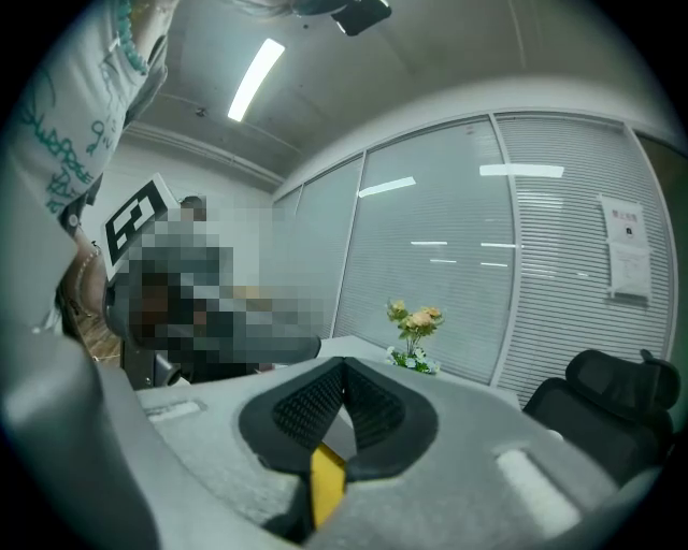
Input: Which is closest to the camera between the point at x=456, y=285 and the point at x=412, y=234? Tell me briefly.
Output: The point at x=456, y=285 is closer to the camera.
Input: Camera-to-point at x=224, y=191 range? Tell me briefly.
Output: About 2.465 m.
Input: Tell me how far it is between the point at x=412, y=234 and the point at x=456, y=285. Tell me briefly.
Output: roughly 0.410 m
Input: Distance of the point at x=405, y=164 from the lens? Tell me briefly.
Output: 1.062 m or so.
